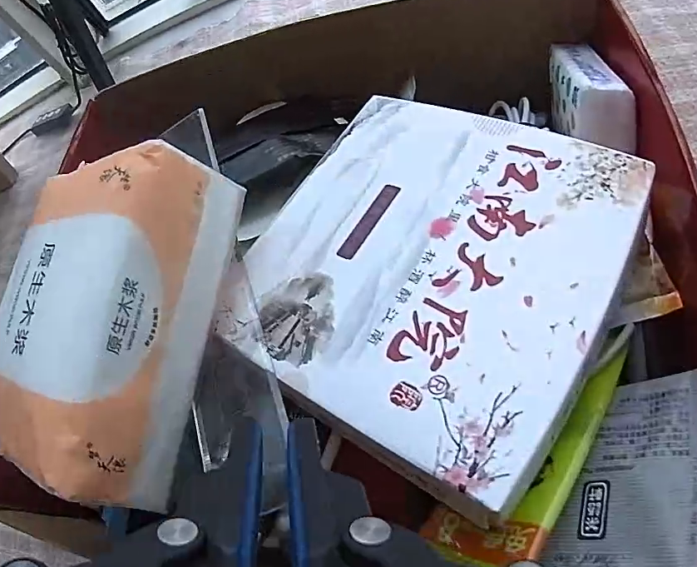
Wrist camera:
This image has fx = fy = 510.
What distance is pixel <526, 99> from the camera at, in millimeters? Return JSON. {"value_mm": 241}
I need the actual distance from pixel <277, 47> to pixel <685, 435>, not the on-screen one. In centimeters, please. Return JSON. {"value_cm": 25.2}
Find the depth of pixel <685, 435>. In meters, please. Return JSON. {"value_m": 0.126}
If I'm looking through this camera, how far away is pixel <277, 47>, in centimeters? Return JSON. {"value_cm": 25.0}
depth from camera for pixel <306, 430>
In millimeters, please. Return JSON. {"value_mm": 113}
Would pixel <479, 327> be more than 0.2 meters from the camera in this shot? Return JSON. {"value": false}
